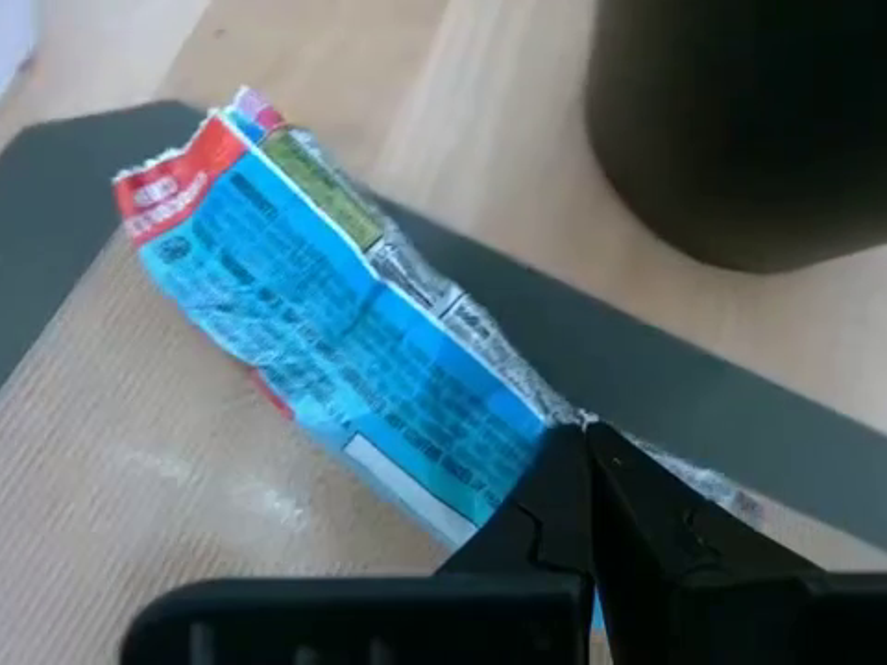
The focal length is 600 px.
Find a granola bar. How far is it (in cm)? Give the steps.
Position in the image: (335, 314)
Edges: (262, 389), (409, 243)
Span in pixels = sqrt((409 - 262)^2 + (389 - 243)^2) = 207 px
Real span: about 3.8 cm
Distance = focal length * real span / span in pixels = 600 * 3.8 / 207 = 11.0 cm
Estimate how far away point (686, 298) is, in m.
0.144
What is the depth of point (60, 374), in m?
0.113
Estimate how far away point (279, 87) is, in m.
0.135
